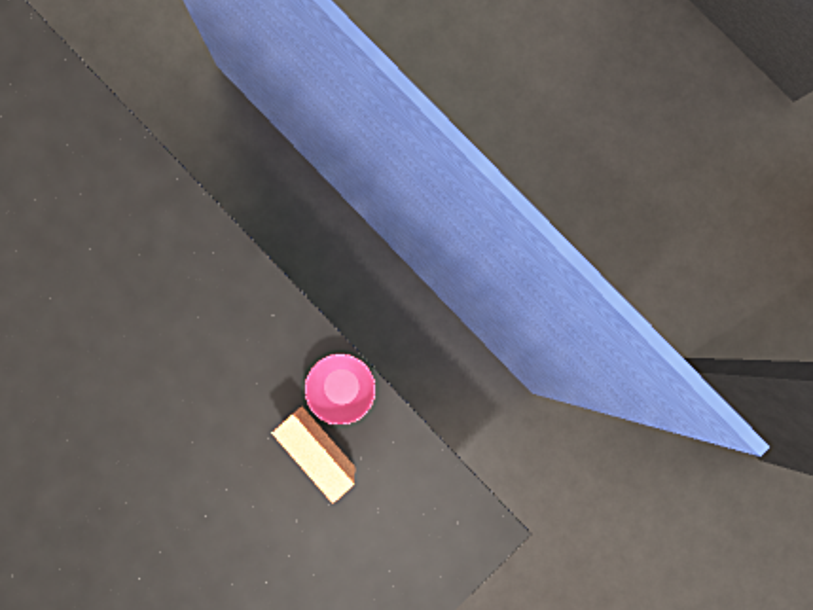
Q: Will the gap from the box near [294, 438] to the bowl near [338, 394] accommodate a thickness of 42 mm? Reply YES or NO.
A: NO
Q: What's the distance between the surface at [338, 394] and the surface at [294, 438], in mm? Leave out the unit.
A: 151
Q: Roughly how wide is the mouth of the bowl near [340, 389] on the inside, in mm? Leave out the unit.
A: 130
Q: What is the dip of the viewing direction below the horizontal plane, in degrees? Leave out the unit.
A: 83
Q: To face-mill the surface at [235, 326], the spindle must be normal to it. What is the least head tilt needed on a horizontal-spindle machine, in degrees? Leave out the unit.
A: 90
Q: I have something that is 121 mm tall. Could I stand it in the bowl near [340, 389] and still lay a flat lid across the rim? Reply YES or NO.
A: NO
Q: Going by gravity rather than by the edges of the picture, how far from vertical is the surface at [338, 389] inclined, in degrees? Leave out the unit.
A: 90
